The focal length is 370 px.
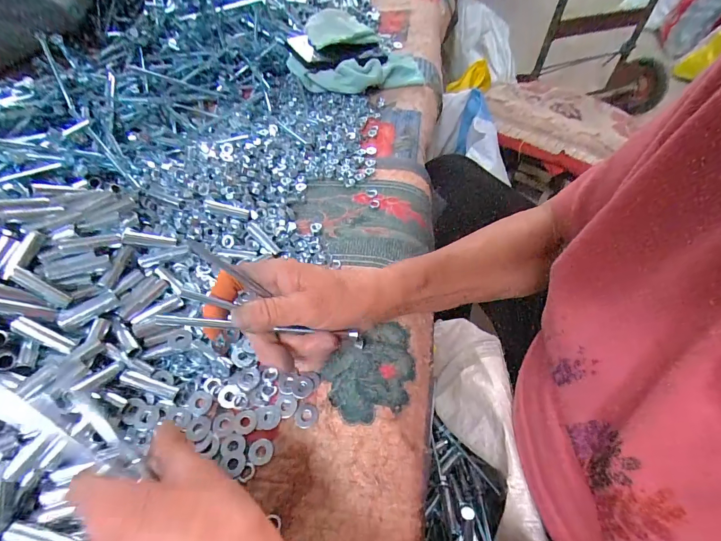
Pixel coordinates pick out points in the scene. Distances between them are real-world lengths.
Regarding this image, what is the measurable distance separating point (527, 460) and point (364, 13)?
0.780 meters

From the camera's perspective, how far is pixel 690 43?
164.3 centimetres

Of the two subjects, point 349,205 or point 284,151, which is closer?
point 349,205

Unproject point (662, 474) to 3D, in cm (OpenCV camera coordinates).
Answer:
(16.3, 11.0, 19.4)

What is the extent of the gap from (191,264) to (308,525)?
23.6 centimetres

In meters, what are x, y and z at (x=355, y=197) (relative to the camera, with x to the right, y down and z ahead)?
(-0.006, -0.088, 0.446)

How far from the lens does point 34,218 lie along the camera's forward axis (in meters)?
0.305

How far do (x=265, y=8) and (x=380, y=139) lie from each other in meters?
0.283

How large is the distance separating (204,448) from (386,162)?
0.374 m

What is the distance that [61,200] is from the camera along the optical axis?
1.078ft

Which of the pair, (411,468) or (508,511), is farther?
(508,511)

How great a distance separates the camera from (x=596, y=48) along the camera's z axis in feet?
4.317

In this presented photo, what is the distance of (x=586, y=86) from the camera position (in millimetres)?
1395

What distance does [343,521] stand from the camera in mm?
249

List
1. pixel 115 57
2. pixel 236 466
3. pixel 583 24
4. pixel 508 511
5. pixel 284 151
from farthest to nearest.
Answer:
pixel 583 24
pixel 115 57
pixel 284 151
pixel 508 511
pixel 236 466

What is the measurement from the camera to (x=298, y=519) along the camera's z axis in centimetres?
25.3

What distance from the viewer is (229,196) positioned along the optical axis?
40.1cm

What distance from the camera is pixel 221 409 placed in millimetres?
301

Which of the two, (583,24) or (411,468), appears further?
(583,24)

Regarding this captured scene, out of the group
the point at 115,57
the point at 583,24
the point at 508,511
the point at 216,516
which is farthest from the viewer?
the point at 583,24

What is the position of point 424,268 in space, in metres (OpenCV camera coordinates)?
(0.055, -0.002, 0.309)

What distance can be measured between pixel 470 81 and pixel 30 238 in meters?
1.064

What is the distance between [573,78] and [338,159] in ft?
4.335
